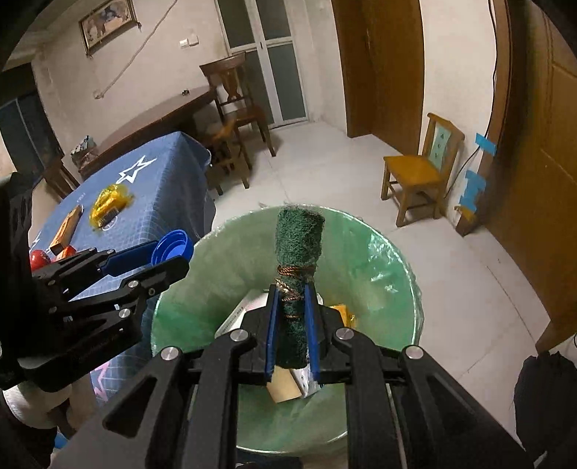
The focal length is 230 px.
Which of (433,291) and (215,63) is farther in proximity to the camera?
(215,63)

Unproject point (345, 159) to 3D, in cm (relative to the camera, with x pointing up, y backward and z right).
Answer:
(55.4, -157.8, 42.3)

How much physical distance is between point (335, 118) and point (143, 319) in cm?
223.0

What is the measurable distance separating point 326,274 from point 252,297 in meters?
0.100

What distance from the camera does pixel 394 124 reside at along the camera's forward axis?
1.420 meters

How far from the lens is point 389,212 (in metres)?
1.143

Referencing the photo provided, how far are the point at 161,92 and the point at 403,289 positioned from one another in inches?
92.88

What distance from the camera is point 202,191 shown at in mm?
570

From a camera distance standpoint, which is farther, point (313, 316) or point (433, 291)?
point (433, 291)

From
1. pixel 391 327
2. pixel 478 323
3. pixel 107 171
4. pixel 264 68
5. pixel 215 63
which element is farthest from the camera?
pixel 264 68

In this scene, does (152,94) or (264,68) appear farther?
(264,68)

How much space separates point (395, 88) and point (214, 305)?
5.510ft

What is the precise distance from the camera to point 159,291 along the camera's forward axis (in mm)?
121

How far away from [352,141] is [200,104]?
1.273 meters

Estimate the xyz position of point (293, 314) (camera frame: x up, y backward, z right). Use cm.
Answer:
(-4.1, -11.1, 0.2)

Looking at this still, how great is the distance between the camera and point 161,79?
1.477 meters

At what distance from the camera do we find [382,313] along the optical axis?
19.6 centimetres

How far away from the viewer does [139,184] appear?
38.3cm

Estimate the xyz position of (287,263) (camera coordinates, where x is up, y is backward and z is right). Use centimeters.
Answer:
(-1.5, -11.7, -0.1)

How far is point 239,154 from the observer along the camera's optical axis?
5.010 ft

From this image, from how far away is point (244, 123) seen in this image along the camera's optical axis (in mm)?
1567

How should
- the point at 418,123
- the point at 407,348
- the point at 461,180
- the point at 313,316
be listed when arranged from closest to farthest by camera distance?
the point at 407,348 < the point at 313,316 < the point at 461,180 < the point at 418,123

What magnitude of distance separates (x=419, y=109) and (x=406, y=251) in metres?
0.774
